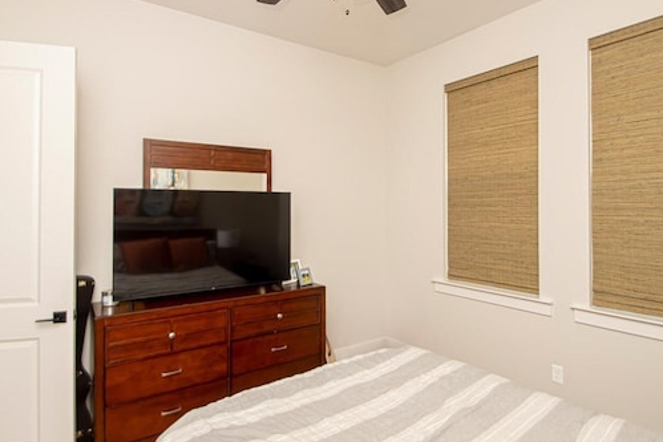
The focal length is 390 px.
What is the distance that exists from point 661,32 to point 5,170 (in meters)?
3.63

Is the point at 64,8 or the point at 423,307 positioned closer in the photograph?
the point at 64,8

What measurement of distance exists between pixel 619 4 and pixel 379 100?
6.95ft

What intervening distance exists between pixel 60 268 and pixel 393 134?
117 inches

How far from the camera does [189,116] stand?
9.48 ft

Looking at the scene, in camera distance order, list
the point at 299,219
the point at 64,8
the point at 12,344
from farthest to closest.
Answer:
the point at 299,219
the point at 64,8
the point at 12,344

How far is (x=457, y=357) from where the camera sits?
3253mm

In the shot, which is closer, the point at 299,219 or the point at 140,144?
the point at 140,144

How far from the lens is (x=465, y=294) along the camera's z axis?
3.19m

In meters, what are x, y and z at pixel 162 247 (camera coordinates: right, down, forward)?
(-1.09, 0.17, 2.53)

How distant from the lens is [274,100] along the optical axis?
3.28 metres

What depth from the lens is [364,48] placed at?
3.45 m

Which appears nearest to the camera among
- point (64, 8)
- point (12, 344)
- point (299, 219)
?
point (12, 344)

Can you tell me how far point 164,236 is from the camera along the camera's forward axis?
253 centimetres

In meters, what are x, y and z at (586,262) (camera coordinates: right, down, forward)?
(1.62, 0.26, 2.44)

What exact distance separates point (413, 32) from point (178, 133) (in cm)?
204

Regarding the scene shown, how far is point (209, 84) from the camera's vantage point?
2.96m

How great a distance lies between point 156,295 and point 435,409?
1812 millimetres

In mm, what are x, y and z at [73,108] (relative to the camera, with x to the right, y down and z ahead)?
(-1418, -625, 2120)

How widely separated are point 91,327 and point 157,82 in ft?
5.60

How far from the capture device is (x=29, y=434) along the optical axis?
2093 millimetres

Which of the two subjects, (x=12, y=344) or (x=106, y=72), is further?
(x=106, y=72)

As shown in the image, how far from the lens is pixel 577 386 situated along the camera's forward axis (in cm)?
249
